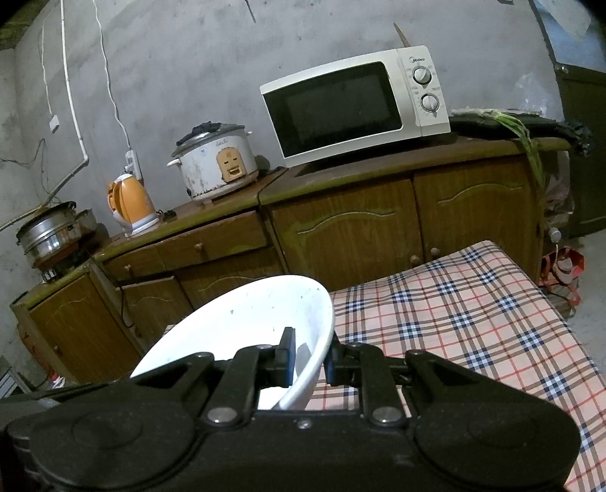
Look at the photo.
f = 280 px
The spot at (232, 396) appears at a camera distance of 6 cm.
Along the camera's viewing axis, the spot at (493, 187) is 59 cm out.
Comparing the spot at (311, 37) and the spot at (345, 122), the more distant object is the spot at (311, 37).
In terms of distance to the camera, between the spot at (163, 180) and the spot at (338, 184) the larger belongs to the spot at (163, 180).
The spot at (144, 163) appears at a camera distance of 123 cm.
